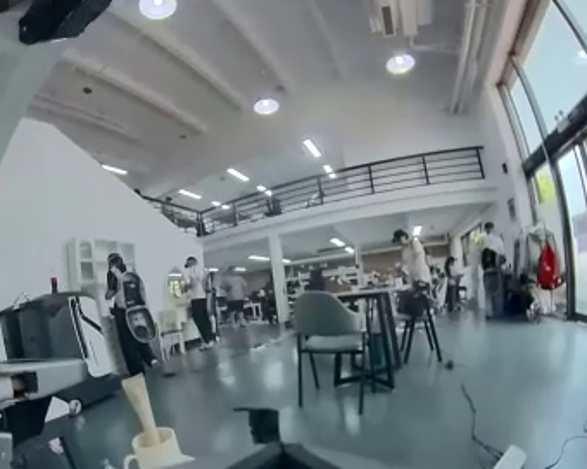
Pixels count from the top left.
the white mug depth estimate	0.31m
